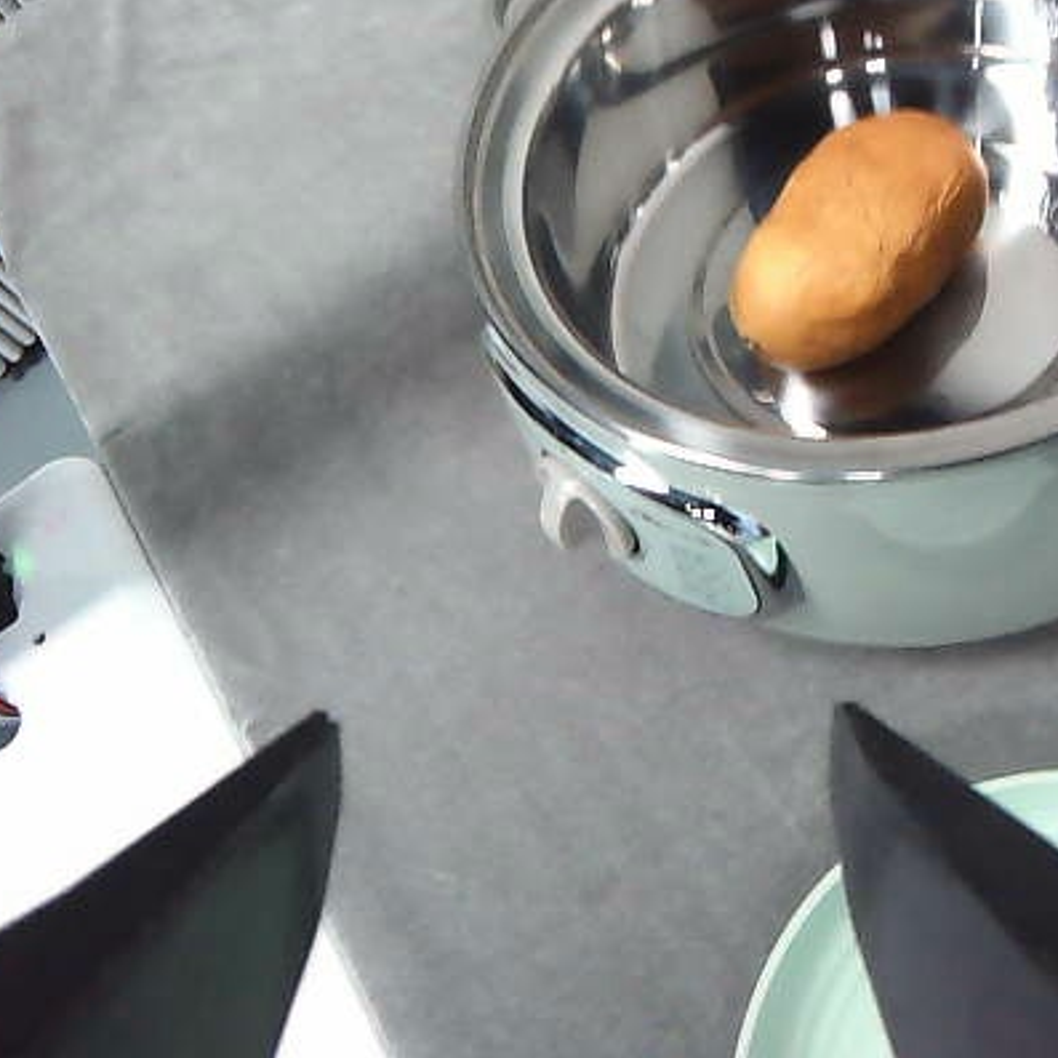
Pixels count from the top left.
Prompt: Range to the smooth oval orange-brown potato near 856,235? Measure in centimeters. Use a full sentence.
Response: Measured from the camera, the smooth oval orange-brown potato near 856,235 is 35.3 cm away.

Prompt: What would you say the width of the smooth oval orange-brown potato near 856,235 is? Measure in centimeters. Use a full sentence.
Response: From the image, the width of the smooth oval orange-brown potato near 856,235 is estimated at 5.6 cm.

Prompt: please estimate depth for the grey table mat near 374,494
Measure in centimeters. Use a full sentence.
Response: The estimated depth of the grey table mat near 374,494 from the camera is 48.3 cm.

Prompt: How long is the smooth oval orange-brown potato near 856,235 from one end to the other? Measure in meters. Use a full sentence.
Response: At its longest, the smooth oval orange-brown potato near 856,235 measures roughly 0.089 m.

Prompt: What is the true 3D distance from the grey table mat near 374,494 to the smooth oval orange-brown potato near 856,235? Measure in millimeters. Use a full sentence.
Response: The grey table mat near 374,494 and the smooth oval orange-brown potato near 856,235 are 224 mm apart.

